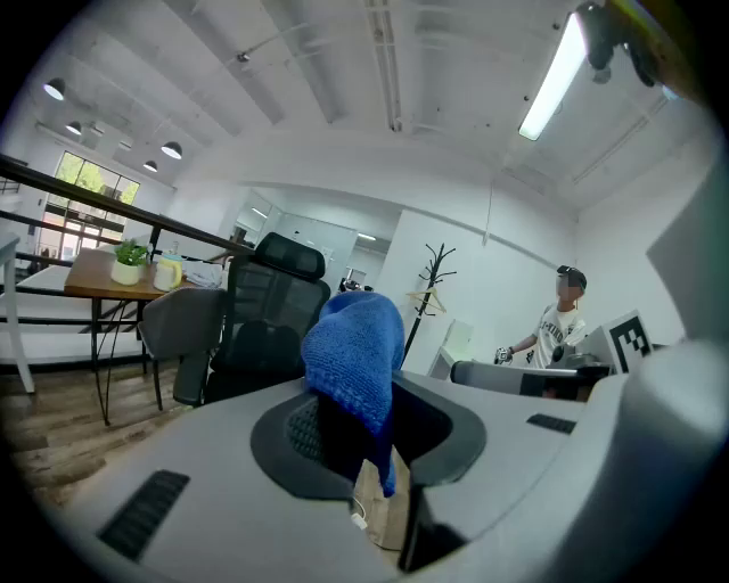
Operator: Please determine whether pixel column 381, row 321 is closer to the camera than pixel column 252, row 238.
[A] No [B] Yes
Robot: B
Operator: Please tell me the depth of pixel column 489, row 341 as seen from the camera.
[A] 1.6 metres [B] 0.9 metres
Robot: A
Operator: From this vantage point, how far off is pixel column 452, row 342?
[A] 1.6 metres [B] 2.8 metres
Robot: A
